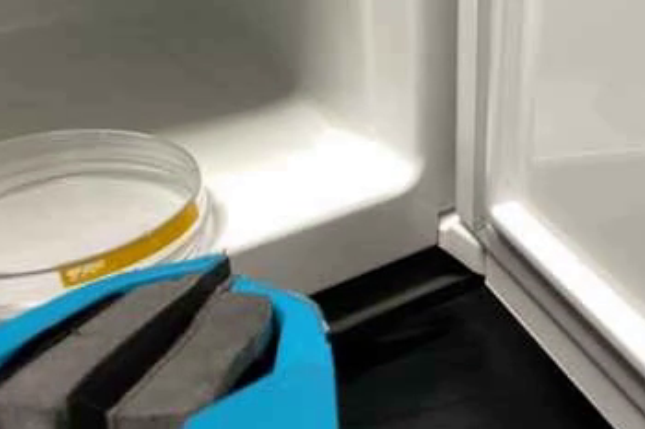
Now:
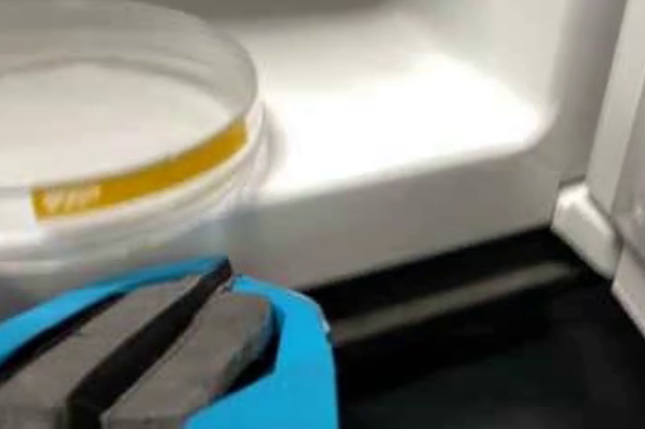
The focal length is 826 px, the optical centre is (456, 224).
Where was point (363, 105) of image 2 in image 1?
[283, 177]
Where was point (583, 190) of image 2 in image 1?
[456, 217]
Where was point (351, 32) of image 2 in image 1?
[268, 121]
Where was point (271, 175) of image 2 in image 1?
[218, 238]
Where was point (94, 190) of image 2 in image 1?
[100, 263]
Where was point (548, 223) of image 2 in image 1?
[435, 244]
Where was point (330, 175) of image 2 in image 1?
[263, 231]
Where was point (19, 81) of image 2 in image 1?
[23, 197]
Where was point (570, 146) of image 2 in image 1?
[441, 185]
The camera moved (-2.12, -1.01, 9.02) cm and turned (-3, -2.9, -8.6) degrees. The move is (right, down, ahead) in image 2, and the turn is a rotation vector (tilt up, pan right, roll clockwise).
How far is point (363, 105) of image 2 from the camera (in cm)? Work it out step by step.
Same point in image 1: (283, 177)
Lens distortion: small
Corrected for the turn = (283, 177) rotated by (3, 2.9, 8.6) degrees = (337, 112)
Shift in x = 337 - 363 = -26 px
Pixels from centre = 337 - 456 = -119 px
Depth = (focal length * move right - pixels from centre * move ahead) / shift = (826 * (-2.12) - (-119) * 9.02) / (-26) = (-1751.12 - (-1073.38)) / (-26) = -677.74 / (-26) = 26.1 cm
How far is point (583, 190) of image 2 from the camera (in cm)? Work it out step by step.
Same point in image 1: (456, 217)
Lens distortion: small
Corrected for the turn = (456, 217) rotated by (3, 2.9, 8.6) degrees = (502, 177)
Shift in x = 502 - 583 = -81 px
Pixels from centre = 502 - 456 = 46 px
Depth = (focal length * move right - pixels from centre * move ahead) / shift = (826 * (-2.12) - 46 * 9.02) / (-81) = (-1751.12 - 414.92) / (-81) = -2166.04 / (-81) = 26.7 cm
